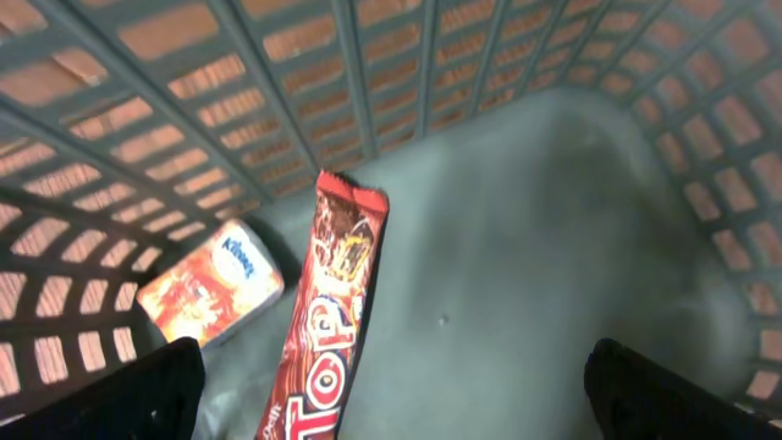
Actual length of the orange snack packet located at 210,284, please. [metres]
0.077 metres

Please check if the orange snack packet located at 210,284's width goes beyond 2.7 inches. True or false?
false

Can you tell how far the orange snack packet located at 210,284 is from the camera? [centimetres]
23.2 centimetres

